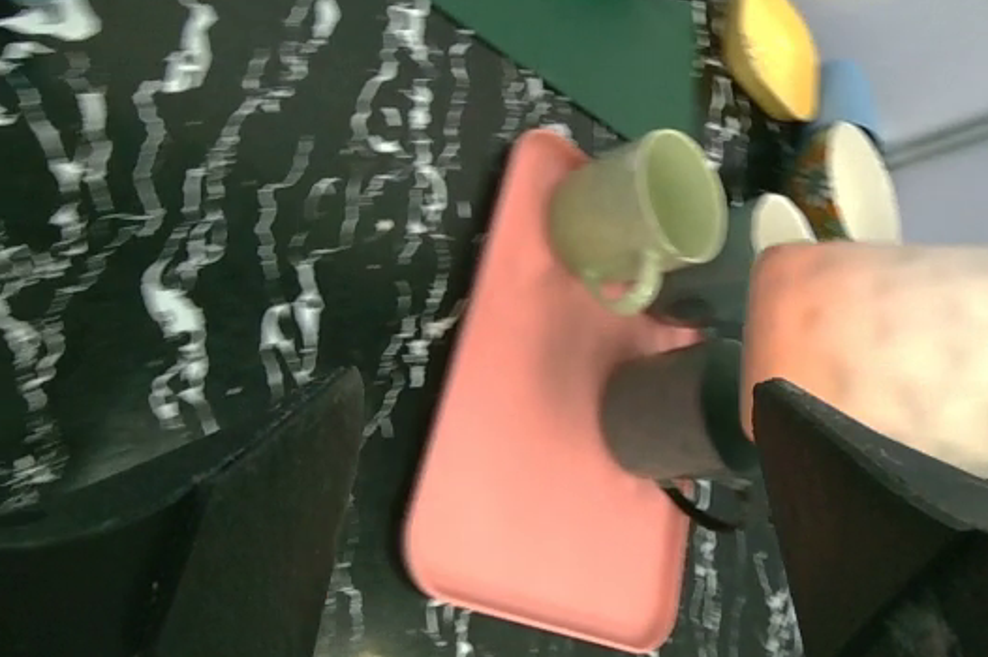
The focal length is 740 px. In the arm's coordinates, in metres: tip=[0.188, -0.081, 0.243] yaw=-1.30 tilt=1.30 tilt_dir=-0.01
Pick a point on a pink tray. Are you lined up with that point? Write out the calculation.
Pink tray: pixel (528, 530)
Going straight down, the gripper lands at: (174, 463)
Gap right in the image ≈ 0.199 m
Gap up in the image ≈ -0.024 m
Image right, in the arm's axes = (cos(yaw), sin(yaw)) = (cos(-1.30), sin(-1.30)) = (0.267, -0.964)
Image up, in the arm's axes = (-sin(yaw), cos(yaw)) = (0.964, 0.267)
Move = gap right × image right + gap up × image up = 0.199 × (0.267, -0.964) + (-0.024) × (0.964, 0.267) = (0.030, -0.198) m
Goal = tip + move = (0.188, -0.081) + (0.030, -0.198) = (0.218, -0.279) m
Length of the move = √(0.030² + (-0.198)²) = 0.200 m
Lined up (within 0.02 m)? 0.200 ≥ 0.02, so no
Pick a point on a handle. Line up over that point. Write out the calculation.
Handle: pixel (641, 291)
Going straight down, the gripper lands at: (174, 463)
Gap right in the image ≈ 0.211 m
Gap up in the image ≈ 0.109 m
Image right, in the arm's axes = (cos(yaw), sin(yaw)) = (cos(-1.30), sin(-1.30)) = (0.267, -0.964)
Image up, in the arm's axes = (-sin(yaw), cos(yaw)) = (0.964, 0.267)
Move = gap right × image right + gap up × image up = 0.211 × (0.267, -0.964) + 0.109 × (0.964, 0.267) = (0.161, -0.174) m
Goal = tip + move = (0.188, -0.081) + (0.161, -0.174) = (0.349, -0.255) m
Length of the move = √(0.161² + (-0.174)²) = 0.237 m
Already lined up (within 0.02 m)? 0.237 ≥ 0.02, so no
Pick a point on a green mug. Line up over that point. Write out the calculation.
Green mug: pixel (637, 214)
Going straight down, the gripper lands at: (174, 463)
Gap right in the image ≈ 0.211 m
Gap up in the image ≈ 0.158 m
Image right, in the arm's axes = (cos(yaw), sin(yaw)) = (cos(-1.30), sin(-1.30)) = (0.267, -0.964)
Image up, in the arm's axes = (-sin(yaw), cos(yaw)) = (0.964, 0.267)
Move = gap right × image right + gap up × image up = 0.211 × (0.267, -0.964) + 0.158 × (0.964, 0.267) = (0.209, -0.161) m
Goal = tip + move = (0.188, -0.081) + (0.209, -0.161) = (0.397, -0.242) m
Length of the move = √(0.209² + (-0.161)²) = 0.264 m
Already lined up (within 0.02 m)? 0.264 ≥ 0.02, so no
